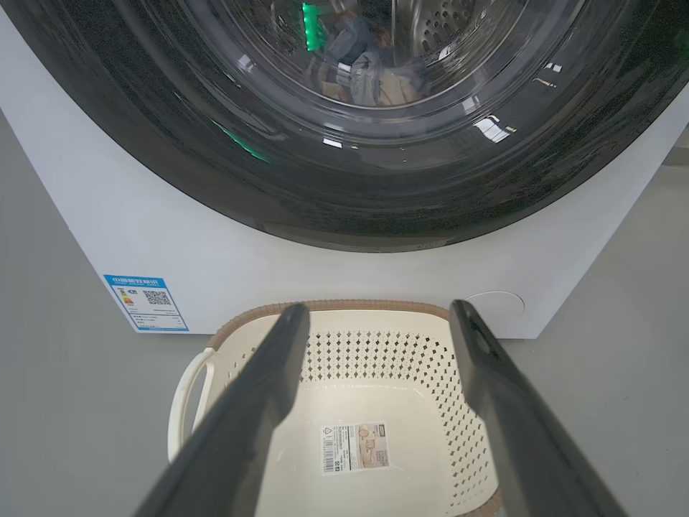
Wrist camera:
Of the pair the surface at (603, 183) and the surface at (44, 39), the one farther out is the surface at (603, 183).
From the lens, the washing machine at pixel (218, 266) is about 0.400 meters away.
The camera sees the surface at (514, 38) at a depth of 0.248 meters.
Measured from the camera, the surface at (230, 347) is 0.373 meters away.
